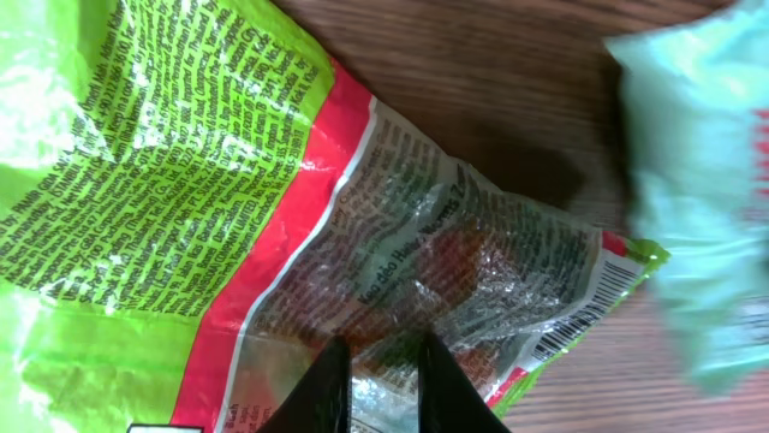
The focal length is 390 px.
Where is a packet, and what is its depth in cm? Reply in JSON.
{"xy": [695, 82], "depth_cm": 10.9}
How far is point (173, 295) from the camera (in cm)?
8.4
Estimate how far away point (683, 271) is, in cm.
14.4
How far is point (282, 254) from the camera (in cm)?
8.5
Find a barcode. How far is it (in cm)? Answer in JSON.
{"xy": [618, 278], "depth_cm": 9.5}
